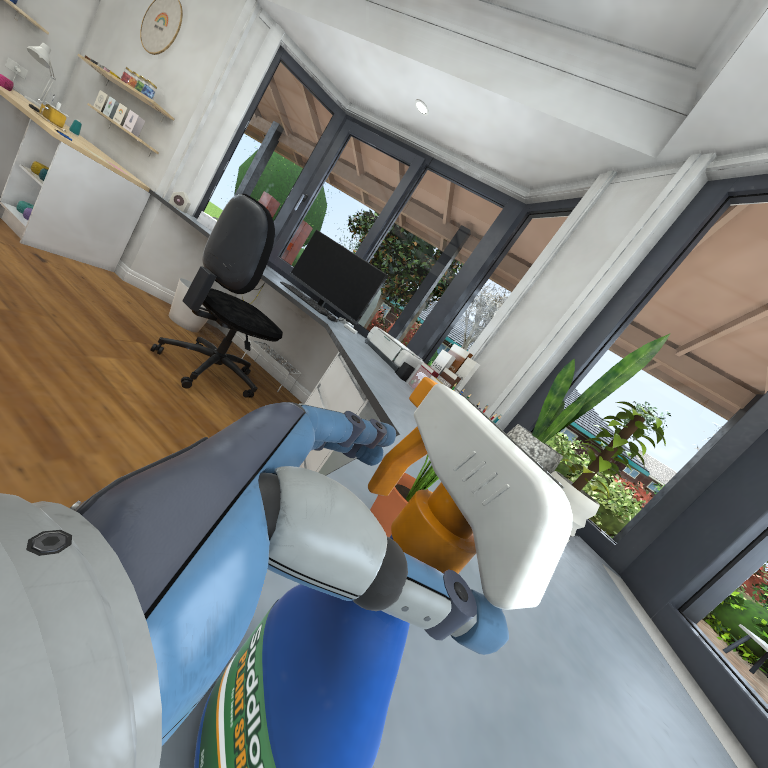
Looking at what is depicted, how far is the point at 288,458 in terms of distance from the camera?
0.09m

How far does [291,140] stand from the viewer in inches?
183.22

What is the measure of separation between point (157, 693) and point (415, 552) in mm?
92

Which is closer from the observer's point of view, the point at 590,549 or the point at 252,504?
the point at 252,504

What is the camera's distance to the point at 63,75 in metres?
2.76

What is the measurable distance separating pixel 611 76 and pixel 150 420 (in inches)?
104.96

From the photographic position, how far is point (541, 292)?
1.62m

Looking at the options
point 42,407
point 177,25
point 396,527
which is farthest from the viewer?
point 177,25

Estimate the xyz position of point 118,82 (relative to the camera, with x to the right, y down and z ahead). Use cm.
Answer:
(-209.0, -237.4, 240.1)

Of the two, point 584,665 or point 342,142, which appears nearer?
point 584,665

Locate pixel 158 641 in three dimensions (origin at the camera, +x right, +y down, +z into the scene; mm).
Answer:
(-33, 37, 44)

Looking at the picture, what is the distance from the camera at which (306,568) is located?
72 millimetres

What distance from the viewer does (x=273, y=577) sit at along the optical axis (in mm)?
263

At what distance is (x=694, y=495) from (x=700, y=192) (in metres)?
1.24

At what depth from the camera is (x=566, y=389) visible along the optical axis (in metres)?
1.08

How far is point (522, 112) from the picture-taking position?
5.259 feet

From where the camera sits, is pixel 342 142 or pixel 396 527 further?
pixel 342 142

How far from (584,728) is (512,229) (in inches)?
95.80

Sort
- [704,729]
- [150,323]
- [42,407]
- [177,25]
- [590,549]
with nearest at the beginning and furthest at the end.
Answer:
1. [704,729]
2. [590,549]
3. [42,407]
4. [150,323]
5. [177,25]

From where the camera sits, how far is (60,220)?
6.965 ft

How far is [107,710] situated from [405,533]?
100 mm

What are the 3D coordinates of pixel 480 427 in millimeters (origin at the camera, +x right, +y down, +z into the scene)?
(39, 17, 122)

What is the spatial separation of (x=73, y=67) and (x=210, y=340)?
2879 millimetres
